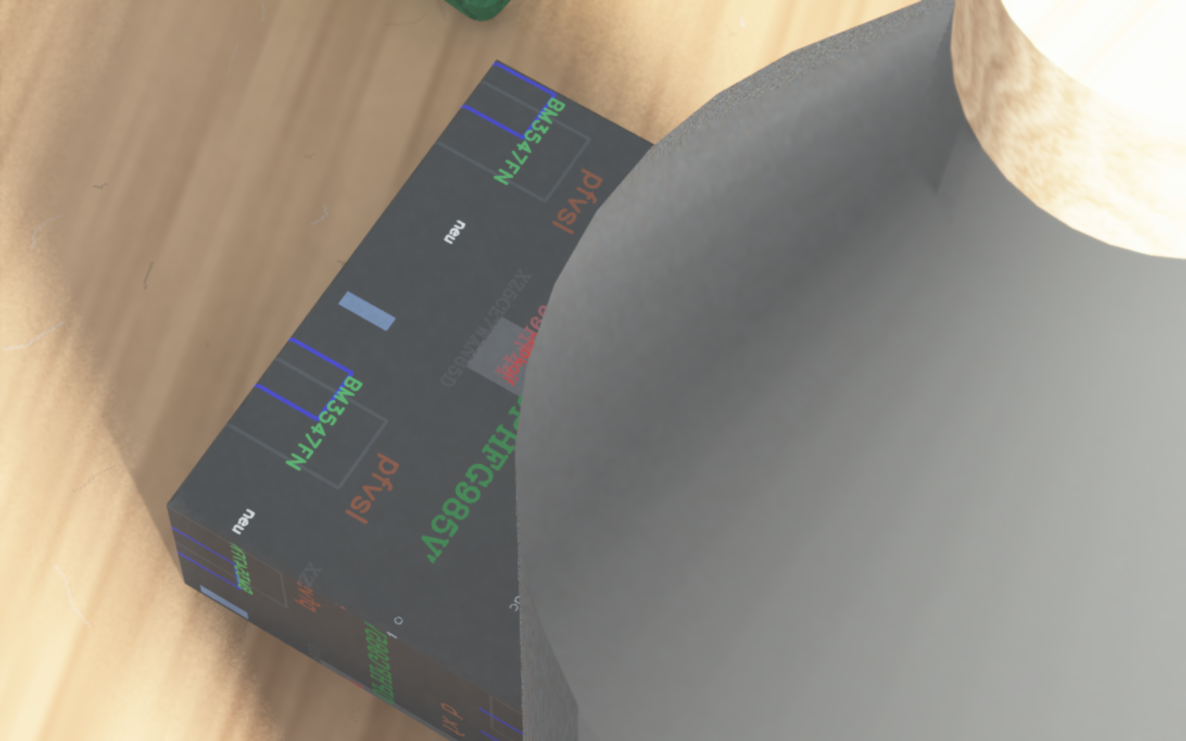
[request] From this vantage point, how far off is pixel x=342, y=437?
Options: 32.4 cm | 82.4 cm | 51.7 cm | 20.3 cm
[reply] 51.7 cm
[request] From this vantage point, how far off is pixel x=1162, y=29?
Options: 10.5 cm | 21.8 cm
[reply] 21.8 cm
[request] From this vantage point, how far off is pixel x=874, y=479?
Options: 5.8 cm | 12.1 cm | 25.2 cm
[reply] 25.2 cm
[request] From this vantage point, how far off is pixel x=977, y=146?
Options: 97.6 cm | 47.7 cm | 23.3 cm
[reply] 23.3 cm
[request] From this vantage point, how far off is pixel x=485, y=393?
Options: 52.0 cm | 30.2 cm | 17.6 cm
[reply] 52.0 cm
[request] From this vantage point, how far off is pixel x=294, y=530?
Options: 143.4 cm | 85.5 cm | 240.4 cm | 51.0 cm
[reply] 51.0 cm
[request] Can you tell how far pixel x=499, y=504 is from the camera?
Options: 51.2 cm | 29.8 cm
[reply] 51.2 cm
